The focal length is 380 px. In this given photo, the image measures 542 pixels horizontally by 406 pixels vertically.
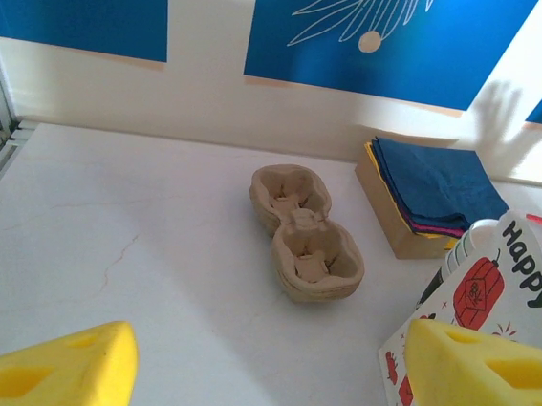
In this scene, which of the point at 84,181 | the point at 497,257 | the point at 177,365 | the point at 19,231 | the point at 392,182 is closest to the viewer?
the point at 497,257

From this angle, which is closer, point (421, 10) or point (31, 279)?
point (31, 279)

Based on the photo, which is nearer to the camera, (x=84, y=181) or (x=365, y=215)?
(x=84, y=181)

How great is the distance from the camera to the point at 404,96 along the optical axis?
0.663 m

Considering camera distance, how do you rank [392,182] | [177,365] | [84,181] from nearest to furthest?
1. [177,365]
2. [84,181]
3. [392,182]

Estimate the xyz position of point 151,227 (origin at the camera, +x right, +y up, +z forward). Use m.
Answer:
(-0.165, -0.034, 0.518)

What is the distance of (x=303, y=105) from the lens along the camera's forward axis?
66.4 centimetres

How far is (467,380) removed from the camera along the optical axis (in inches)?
2.64

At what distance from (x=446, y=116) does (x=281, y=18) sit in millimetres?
360

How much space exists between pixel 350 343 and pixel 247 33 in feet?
1.516

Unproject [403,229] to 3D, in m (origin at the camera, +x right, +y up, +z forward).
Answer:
(0.193, -0.039, 0.548)

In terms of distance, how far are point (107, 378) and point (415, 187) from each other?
580mm

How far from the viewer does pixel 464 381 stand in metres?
0.068

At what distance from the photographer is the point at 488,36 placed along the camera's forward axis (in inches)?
23.45

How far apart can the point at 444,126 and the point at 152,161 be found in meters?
0.540

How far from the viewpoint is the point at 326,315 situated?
18.84 inches

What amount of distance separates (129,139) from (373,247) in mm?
441

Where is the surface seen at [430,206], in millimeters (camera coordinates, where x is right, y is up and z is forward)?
(237, -6, 560)

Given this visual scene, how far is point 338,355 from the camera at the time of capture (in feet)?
1.456

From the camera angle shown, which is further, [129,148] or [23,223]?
[129,148]

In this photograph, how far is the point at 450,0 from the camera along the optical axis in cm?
55.3

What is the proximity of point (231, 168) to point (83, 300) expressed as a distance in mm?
312

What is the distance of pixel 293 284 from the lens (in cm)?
42.7
